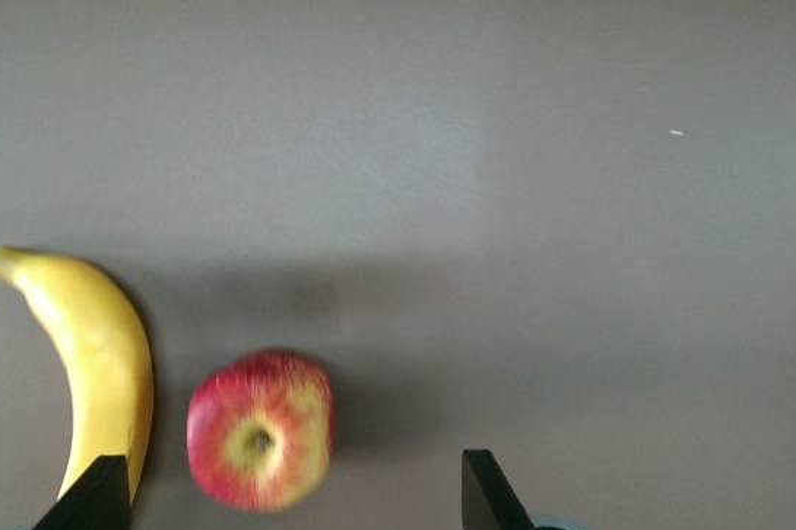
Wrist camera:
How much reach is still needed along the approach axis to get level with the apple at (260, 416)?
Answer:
Roughly 8.8 centimeters ahead of the tips.
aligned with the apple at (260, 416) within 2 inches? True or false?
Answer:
True.
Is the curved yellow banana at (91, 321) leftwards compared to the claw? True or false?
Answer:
True.
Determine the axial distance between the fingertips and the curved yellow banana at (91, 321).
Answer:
Roughly 11.4 centimeters ahead of the tips.
